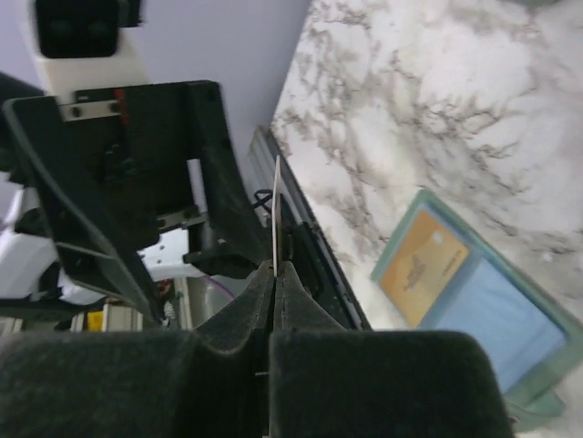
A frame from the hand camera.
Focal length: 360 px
Which is the more distant of the spot at (x=76, y=218) and the pocketed card near (x=421, y=266)? Reply in plain English. -> I'd go with the pocketed card near (x=421, y=266).
how far away is the spot at (x=339, y=141) from the camera in this shot
(Unit: millimeters) Reply in plain English. -> It's about 438 mm away.
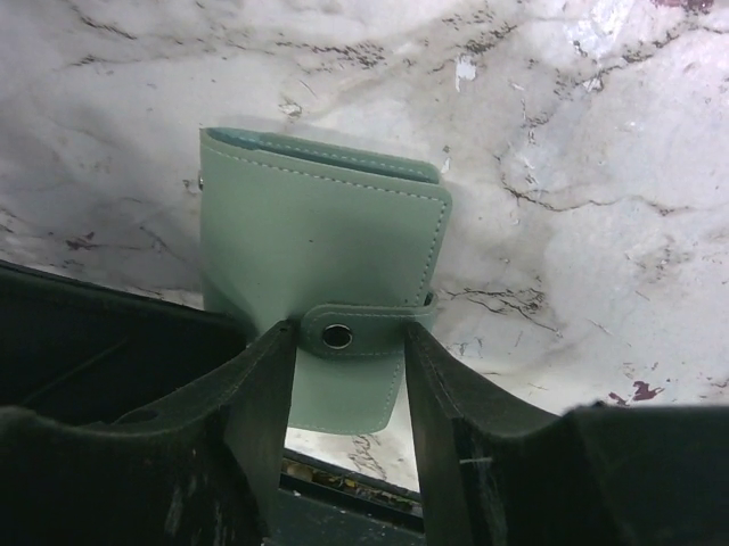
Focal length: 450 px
how far away is the strap near (x=370, y=313) from the camera in this shot
(Unit: millimeters) Reply in plain English. -> It's about 143 mm away.
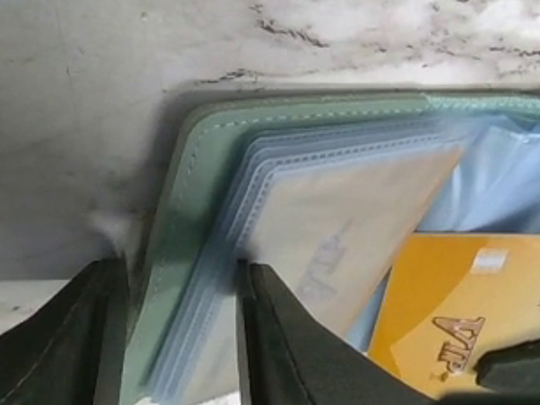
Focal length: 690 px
how far away is the spot at (x=87, y=340) from the camera in this shot
(Unit: millimeters) Reply in plain English. -> It's about 94 mm away.
